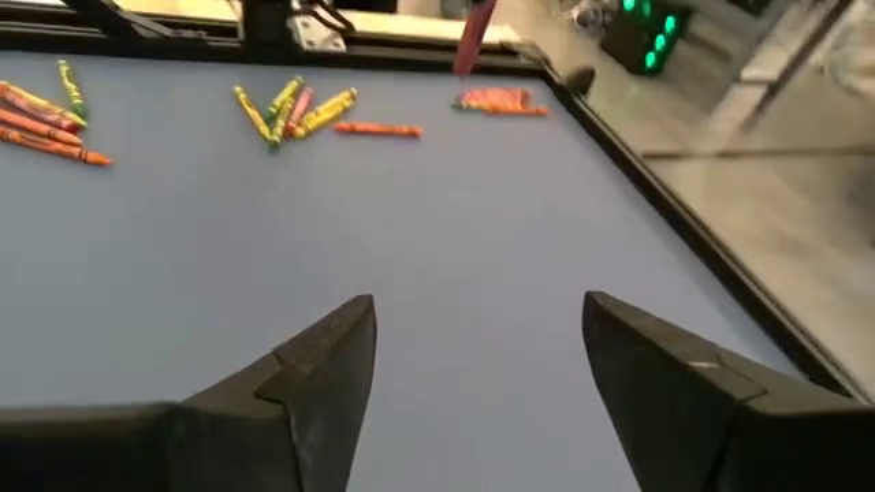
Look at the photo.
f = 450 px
If you had to move the red crayon located at (305, 96) by hand to line it up with the gripper, which sideways direction in the image would you move it?
=> Right
Which lateral direction should the end effector move to get clear of the yellow crayon located at (248, 104)?
=> Right
Would going 300 mm forward take the gripper's fingertips beyond the red crayon located at (305, 96)? Return a boolean.
=> False
